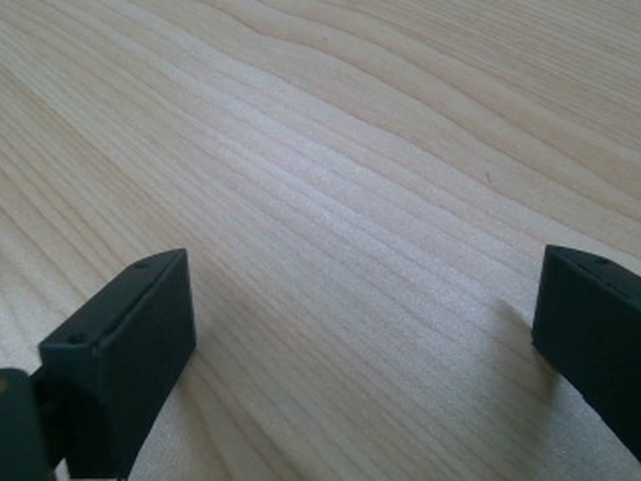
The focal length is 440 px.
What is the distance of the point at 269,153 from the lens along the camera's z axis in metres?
0.13

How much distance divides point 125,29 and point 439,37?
11.3 centimetres

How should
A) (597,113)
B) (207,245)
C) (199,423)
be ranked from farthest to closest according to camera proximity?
1. (597,113)
2. (207,245)
3. (199,423)

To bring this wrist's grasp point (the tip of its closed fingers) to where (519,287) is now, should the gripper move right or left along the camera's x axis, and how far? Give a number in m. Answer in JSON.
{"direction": "right", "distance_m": 0.040}

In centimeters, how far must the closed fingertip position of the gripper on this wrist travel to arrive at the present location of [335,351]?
2.3

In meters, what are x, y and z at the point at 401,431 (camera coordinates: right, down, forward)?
(0.017, 0.041, 0.093)

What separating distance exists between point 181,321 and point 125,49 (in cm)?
11.5

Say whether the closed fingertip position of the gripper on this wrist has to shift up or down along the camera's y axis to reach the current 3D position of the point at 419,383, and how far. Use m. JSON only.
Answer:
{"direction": "down", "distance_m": 0.026}

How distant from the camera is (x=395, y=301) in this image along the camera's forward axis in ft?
0.35

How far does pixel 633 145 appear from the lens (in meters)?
0.13

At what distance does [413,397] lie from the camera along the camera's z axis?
96 mm

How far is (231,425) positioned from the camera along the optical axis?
0.308 feet

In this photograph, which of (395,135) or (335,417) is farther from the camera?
(395,135)

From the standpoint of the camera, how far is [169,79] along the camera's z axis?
0.14 m

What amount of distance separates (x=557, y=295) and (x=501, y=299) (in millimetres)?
26

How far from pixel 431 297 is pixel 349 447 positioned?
40mm

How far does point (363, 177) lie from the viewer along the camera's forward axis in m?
0.12

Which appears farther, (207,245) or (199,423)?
(207,245)

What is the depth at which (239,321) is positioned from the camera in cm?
10.5

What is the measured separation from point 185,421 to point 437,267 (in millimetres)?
70

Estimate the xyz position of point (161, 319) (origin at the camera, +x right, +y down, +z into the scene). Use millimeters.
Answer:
(-27, 14, 75)

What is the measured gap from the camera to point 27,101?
0.14 meters

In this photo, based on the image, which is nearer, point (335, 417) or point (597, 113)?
point (335, 417)

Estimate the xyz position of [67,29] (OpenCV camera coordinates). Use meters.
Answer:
(-0.092, -0.077, 0.158)

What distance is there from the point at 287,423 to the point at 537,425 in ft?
0.18

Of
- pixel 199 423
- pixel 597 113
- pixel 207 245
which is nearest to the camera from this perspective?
pixel 199 423

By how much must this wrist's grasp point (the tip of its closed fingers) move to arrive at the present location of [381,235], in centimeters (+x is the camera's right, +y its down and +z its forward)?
(0.7, -0.8, 0.4)
